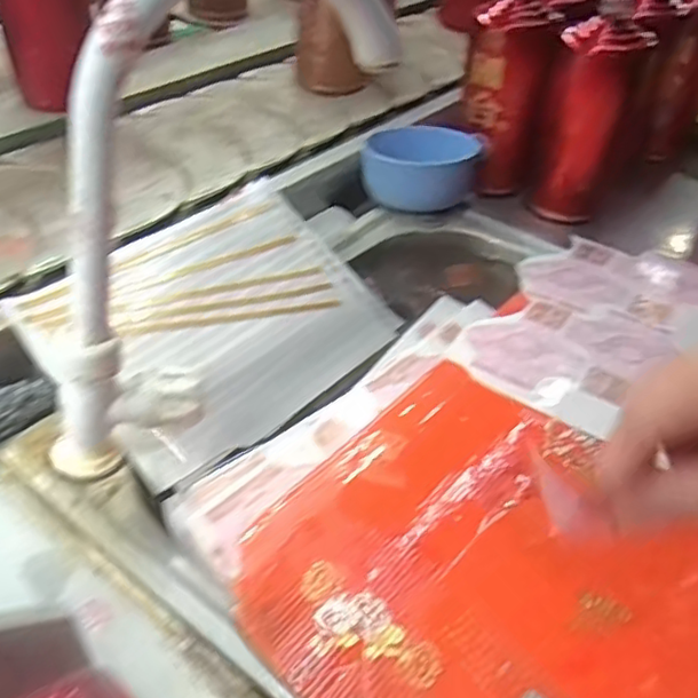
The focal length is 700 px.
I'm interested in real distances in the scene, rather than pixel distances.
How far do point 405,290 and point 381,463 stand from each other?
21.5 cm

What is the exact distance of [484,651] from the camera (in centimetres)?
35.4

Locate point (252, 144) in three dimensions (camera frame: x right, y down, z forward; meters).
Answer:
(-0.093, -0.197, 0.680)

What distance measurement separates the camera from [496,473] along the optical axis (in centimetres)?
43.6

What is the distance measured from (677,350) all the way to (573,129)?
0.229 m

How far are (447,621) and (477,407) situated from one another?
0.523 feet

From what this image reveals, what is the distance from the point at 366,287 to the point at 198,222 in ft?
0.498

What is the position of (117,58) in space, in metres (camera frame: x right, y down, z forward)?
(-0.099, -0.124, 0.302)

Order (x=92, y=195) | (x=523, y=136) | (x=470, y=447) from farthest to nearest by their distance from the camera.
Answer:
(x=523, y=136) > (x=470, y=447) > (x=92, y=195)

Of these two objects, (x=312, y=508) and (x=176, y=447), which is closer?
(x=312, y=508)

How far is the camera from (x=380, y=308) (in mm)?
608

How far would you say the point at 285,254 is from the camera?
585 mm

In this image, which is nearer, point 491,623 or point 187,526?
point 491,623

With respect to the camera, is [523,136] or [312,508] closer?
[312,508]

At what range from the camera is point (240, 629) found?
1.176 feet

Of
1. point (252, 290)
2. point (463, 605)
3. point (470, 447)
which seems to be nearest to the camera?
point (463, 605)

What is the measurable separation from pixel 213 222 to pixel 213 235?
0.038 feet

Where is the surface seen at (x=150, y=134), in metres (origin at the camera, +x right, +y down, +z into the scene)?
(-0.187, -0.203, 0.664)

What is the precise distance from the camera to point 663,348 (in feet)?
1.727

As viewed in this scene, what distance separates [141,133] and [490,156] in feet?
1.089

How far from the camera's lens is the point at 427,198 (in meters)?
0.651

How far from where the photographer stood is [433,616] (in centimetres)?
36.8

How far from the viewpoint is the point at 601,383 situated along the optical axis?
50.6cm
